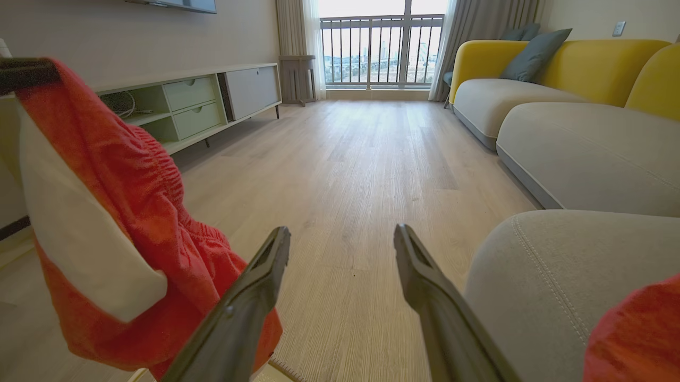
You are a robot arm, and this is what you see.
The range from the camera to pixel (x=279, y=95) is 2.7m.
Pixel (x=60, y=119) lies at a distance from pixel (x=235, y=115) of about 1.9m.
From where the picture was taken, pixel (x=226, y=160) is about 1.7m away.
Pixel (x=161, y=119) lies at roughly 1.4m from the camera.
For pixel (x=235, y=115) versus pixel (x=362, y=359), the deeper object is pixel (x=235, y=115).
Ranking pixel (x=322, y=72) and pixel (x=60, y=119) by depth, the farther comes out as pixel (x=322, y=72).
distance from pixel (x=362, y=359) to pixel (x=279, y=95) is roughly 2.5m
